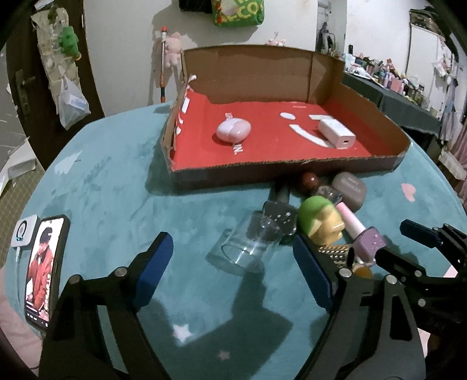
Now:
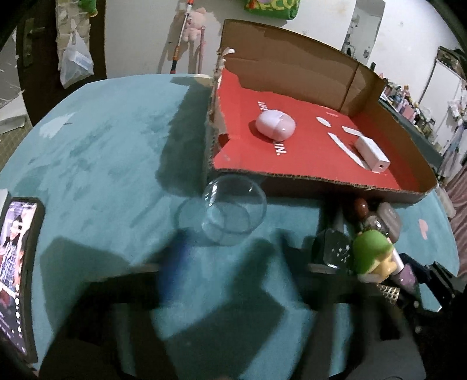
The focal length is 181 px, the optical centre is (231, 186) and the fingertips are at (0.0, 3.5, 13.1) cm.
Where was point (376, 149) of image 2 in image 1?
[337, 127]
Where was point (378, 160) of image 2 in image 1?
[339, 136]
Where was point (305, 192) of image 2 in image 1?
[257, 177]
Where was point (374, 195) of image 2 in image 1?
[332, 168]
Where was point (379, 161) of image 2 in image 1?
[341, 137]
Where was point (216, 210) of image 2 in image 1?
[184, 201]
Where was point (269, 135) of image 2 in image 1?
[226, 140]
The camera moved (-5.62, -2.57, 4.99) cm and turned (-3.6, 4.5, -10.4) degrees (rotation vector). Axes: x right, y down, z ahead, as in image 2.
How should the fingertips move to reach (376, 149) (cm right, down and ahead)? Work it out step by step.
Same point in image 1: (337, 127)
Lens distortion: too large to triangulate
Depth by eye ~ 22.0 cm
Right of the camera ~ 23.5 cm
Down from the camera ~ -6.0 cm
Offset = (right, down, depth) - fingertips = (23.5, -6.0, 22.0) - (0.0, 3.5, 13.1) = (23.5, -9.5, 8.9) cm
Between the fingers? no
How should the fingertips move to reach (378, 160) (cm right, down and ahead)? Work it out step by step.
Same point in image 1: (339, 136)
Lens distortion: too large to triangulate
Depth by eye ~ 20.3 cm
Right of the camera ~ 22.2 cm
Down from the camera ~ -4.0 cm
Offset = (right, down, depth) - fingertips = (22.2, -4.0, 20.3) - (0.0, 3.5, 13.1) = (22.2, -7.5, 7.2) cm
Between the fingers? no
